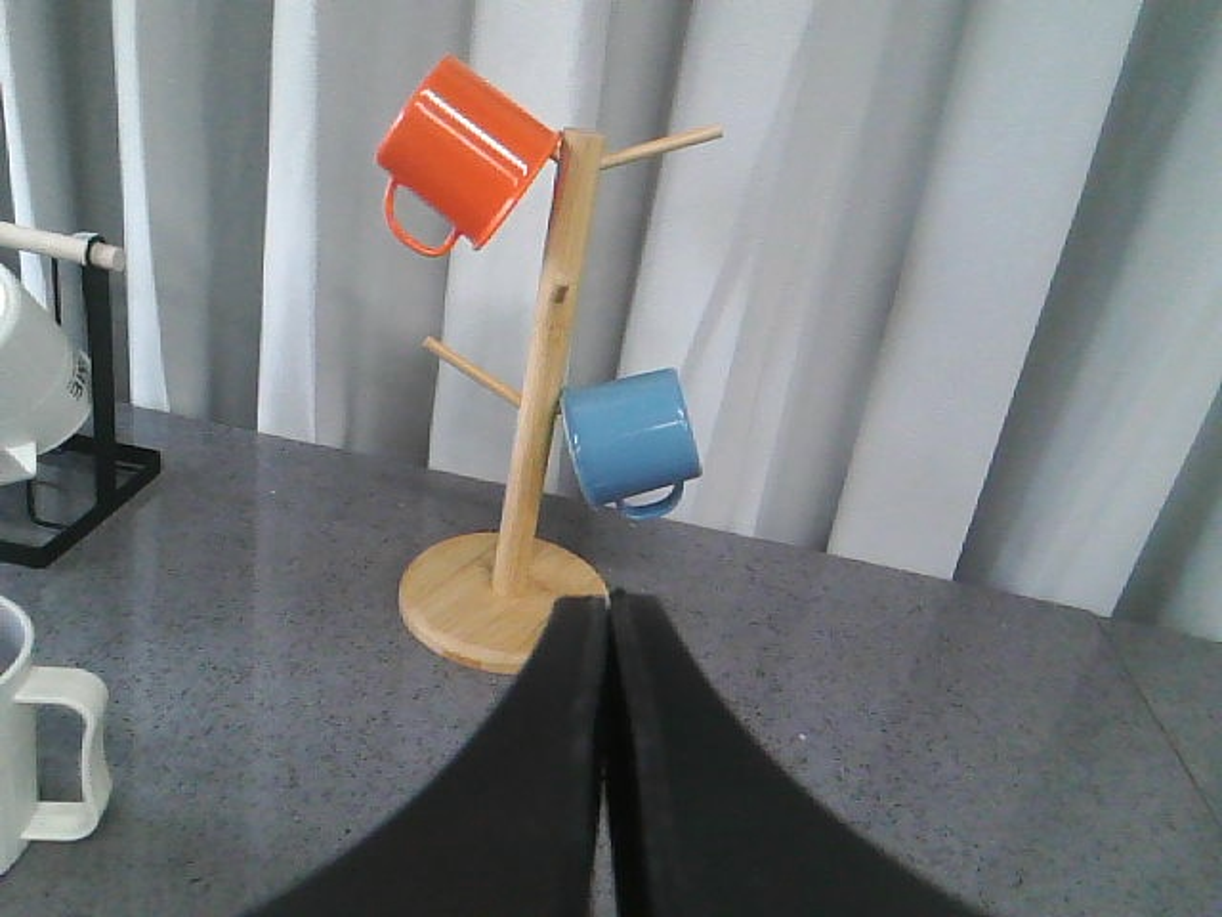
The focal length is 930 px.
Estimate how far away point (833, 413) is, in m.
0.673
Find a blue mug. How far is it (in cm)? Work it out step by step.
Location: (631, 438)
Edge pixels: (574, 460), (692, 436)
Size in the image = √((692 - 574)² + (460 - 436)²) = 120 px
Real size ≈ 6.6 cm
Distance = focal length × real size / size in the image = 930 × 6.6 / 120 = 51.1 cm
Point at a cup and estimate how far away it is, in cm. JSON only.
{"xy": [27, 686], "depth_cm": 34.6}
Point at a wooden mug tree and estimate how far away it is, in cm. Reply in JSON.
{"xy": [478, 597], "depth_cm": 56.2}
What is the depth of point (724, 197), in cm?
60.1
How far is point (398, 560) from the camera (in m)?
0.602
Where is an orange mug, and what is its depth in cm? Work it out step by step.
Location: (461, 144)
Edge pixels: (394, 125), (510, 209)
Size in the image = √((510 - 394)² + (209 - 125)²) = 143 px
Real size ≈ 6.7 cm
Distance = focal length × real size / size in the image = 930 × 6.7 / 143 = 43.6 cm
